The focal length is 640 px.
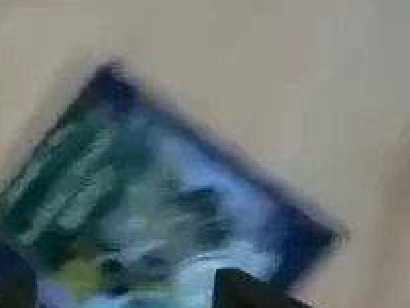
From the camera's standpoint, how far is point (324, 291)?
0.546 ft

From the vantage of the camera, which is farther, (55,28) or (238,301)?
(55,28)

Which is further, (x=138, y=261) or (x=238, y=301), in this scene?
(x=138, y=261)

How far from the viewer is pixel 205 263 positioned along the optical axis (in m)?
0.162

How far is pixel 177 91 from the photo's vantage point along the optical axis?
0.171 metres

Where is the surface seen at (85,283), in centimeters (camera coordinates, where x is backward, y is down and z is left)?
(-15.7, 3.3, 3.0)

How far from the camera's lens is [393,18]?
0.608ft

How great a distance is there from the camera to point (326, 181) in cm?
17.3

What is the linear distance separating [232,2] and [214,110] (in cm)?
3.1

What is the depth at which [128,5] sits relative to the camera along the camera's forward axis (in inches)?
6.87

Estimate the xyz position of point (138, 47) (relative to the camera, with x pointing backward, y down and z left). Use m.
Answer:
(-0.172, -0.028, 0.018)

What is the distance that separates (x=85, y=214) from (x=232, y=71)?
0.179 ft

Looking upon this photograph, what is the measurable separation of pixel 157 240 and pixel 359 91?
66 mm

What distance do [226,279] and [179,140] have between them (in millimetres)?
70

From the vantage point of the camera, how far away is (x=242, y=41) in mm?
177

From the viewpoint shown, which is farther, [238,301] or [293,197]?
[293,197]

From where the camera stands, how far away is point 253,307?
9.0 centimetres

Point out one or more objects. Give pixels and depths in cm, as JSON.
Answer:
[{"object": "black-and-green sachet", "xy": [147, 238], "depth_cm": 16.2}]
